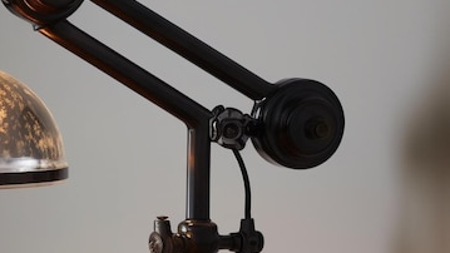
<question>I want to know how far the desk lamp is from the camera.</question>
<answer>approximately 5.5 ft</answer>
